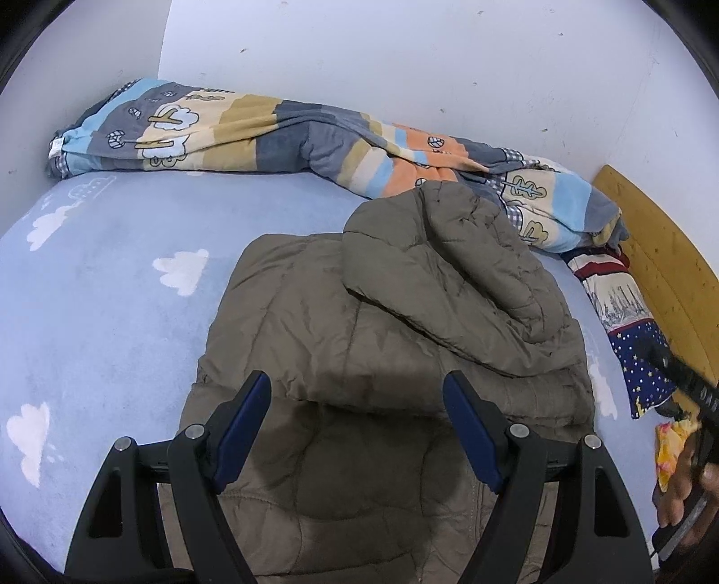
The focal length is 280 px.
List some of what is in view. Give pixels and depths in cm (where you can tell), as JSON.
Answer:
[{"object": "light blue bed sheet", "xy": [104, 315]}, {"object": "olive-brown quilted puffer jacket", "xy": [382, 342], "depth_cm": 21.1}, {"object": "striped patchwork quilt", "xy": [279, 135], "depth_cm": 44.6}, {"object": "wooden headboard", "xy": [665, 261]}]

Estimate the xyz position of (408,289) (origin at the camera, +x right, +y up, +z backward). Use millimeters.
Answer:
(42, 8, -228)

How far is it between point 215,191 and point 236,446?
0.478 meters

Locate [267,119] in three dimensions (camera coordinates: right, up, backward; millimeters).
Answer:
(-176, 352, -431)

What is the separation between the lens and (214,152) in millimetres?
431

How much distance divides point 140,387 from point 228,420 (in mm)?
202

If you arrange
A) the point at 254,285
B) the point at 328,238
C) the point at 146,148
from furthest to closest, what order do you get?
1. the point at 146,148
2. the point at 328,238
3. the point at 254,285

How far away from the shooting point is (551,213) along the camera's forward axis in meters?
0.559

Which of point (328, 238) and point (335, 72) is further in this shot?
point (335, 72)

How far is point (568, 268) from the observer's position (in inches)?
26.47

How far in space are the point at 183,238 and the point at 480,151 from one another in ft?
2.356

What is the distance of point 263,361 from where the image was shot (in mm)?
187

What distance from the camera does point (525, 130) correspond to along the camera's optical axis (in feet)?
2.560

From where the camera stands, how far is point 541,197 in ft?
1.905

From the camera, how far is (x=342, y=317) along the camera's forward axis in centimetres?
21.9

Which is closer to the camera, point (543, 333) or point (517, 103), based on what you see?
point (543, 333)

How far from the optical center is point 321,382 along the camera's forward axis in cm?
18.5

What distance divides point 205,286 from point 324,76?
0.841 m
